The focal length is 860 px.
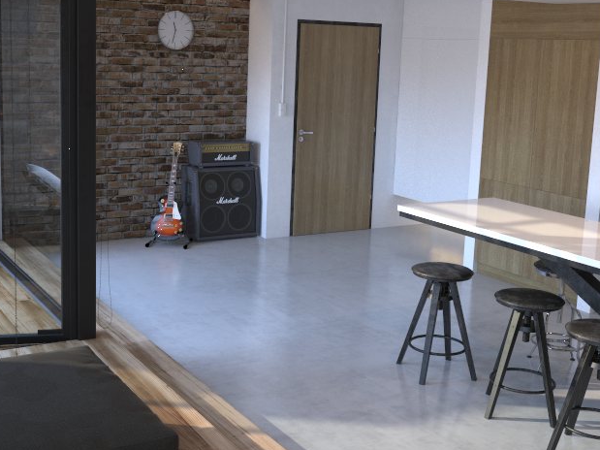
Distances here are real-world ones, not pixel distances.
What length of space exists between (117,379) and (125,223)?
16.0 feet

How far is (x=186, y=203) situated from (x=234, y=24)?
180 cm

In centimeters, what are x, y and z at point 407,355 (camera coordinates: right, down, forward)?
(67, 81, 539)

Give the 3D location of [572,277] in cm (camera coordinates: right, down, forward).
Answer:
(149, 29, 475)

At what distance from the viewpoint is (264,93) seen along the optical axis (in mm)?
8263

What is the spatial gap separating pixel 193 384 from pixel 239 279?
2.44 meters

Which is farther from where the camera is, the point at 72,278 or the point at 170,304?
the point at 170,304

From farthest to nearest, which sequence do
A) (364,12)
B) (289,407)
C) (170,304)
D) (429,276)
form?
(364,12) → (170,304) → (429,276) → (289,407)

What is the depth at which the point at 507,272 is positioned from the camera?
717 centimetres

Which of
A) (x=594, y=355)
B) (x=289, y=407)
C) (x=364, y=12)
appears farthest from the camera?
(x=364, y=12)

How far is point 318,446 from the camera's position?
4.13m

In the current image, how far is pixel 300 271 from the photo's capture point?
7.28 meters

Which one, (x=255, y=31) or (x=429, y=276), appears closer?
(x=429, y=276)

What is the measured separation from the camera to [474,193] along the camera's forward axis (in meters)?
7.35

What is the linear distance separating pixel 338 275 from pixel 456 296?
7.44ft

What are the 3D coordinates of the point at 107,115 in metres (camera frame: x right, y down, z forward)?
(-1.77, -1.00, 7.83)

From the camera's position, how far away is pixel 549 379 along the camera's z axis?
4.46 m

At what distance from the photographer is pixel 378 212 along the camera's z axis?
9.13m

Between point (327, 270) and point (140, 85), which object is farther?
point (140, 85)

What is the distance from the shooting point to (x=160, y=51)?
797 centimetres

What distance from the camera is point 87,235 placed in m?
4.72

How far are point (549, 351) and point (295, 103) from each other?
3.77 metres

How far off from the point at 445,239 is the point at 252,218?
1975 millimetres
